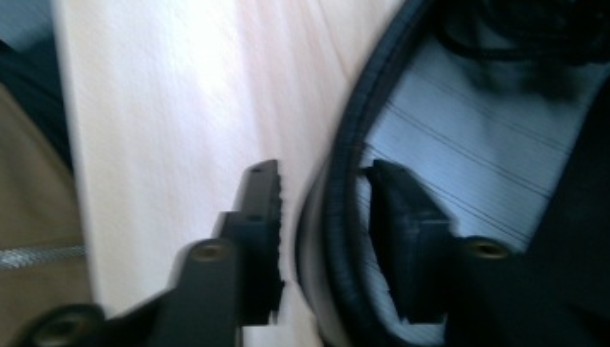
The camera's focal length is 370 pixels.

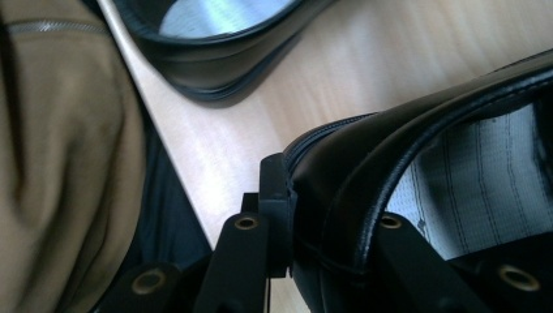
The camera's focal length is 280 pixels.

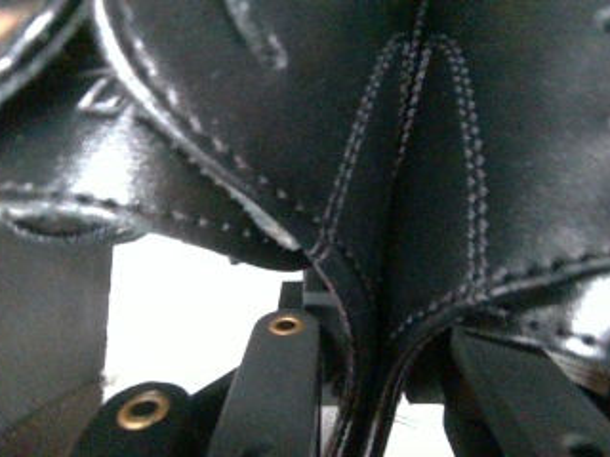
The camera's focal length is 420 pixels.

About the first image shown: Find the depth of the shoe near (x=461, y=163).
Roughly 6.0 inches from the viewpoint.
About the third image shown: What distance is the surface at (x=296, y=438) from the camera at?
Looks like 2.0 inches.
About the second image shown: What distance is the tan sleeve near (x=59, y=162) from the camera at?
Its depth is about 8.5 inches.
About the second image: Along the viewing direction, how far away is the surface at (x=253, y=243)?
Somewhere near 2.6 inches.
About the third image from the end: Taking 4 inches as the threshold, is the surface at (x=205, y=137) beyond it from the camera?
Yes.
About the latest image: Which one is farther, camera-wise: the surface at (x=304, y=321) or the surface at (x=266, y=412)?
Probably the surface at (x=304, y=321).
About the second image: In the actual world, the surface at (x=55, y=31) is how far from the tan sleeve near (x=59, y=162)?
About 4.3 inches, straight-line.
